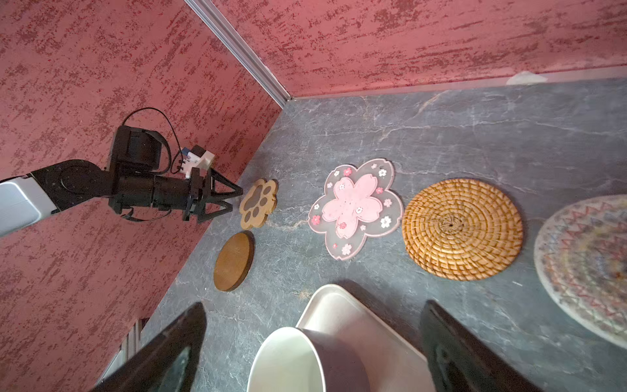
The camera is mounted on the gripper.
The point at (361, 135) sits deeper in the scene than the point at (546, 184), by 189 millimetres.
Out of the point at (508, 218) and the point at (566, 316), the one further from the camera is the point at (508, 218).
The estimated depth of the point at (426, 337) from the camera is 90 millimetres.
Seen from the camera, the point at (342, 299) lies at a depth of 272 millimetres.
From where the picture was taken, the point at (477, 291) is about 203 millimetres away.
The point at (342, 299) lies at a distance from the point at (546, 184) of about 234 millimetres.
